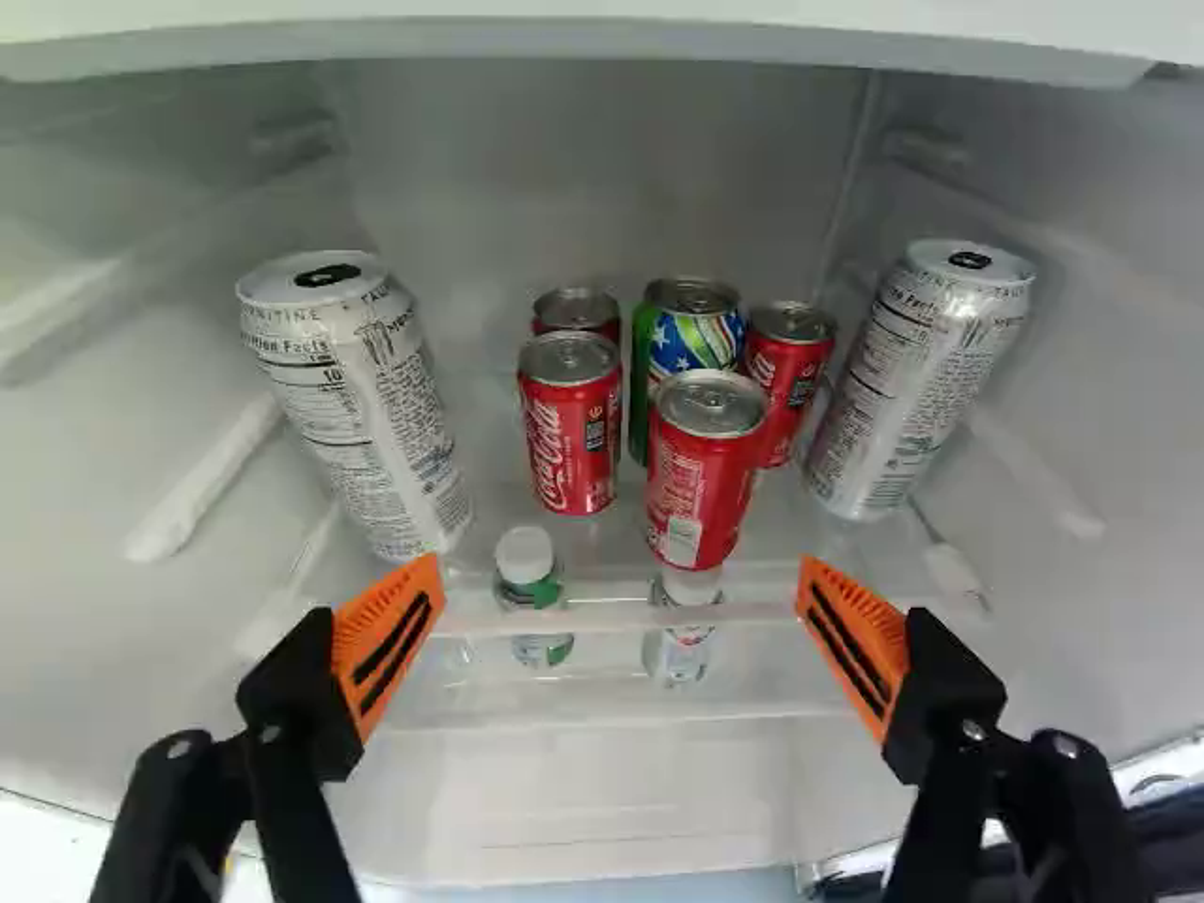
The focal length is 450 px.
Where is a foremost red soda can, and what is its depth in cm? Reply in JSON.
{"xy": [700, 476], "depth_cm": 21.0}
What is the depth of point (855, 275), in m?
0.353
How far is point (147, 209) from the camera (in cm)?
17.1
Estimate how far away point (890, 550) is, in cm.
29.6
